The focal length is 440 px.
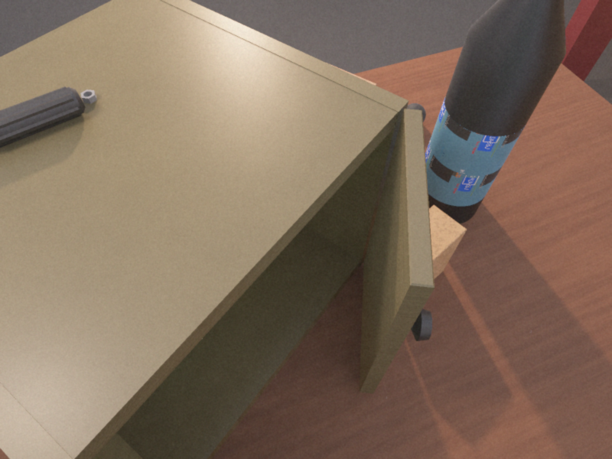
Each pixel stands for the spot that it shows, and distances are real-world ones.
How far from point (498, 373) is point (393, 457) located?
0.471 ft

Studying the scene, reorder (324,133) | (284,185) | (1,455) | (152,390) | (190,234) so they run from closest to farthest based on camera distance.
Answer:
1. (152,390)
2. (190,234)
3. (284,185)
4. (324,133)
5. (1,455)

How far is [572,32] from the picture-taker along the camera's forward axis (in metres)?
1.775

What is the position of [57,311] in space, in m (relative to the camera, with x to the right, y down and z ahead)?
(-0.134, 0.044, 0.235)

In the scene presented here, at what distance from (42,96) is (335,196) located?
27.1 cm

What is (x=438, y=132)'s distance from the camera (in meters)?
0.487

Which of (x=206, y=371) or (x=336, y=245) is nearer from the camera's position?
(x=206, y=371)

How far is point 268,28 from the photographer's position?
2331 millimetres

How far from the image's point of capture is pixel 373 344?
0.374m

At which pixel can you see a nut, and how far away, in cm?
(89, 96), 32.8 cm

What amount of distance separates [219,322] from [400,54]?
2.097 metres

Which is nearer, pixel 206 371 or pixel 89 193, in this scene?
pixel 89 193

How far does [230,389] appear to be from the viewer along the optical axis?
0.429 m

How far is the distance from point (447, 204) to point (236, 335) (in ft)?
0.973

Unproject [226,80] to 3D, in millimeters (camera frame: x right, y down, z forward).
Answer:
(-64, -120, 351)

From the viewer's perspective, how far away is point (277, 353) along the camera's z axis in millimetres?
451

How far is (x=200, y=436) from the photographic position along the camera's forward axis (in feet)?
1.326

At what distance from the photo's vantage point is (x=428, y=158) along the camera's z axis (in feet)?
1.714
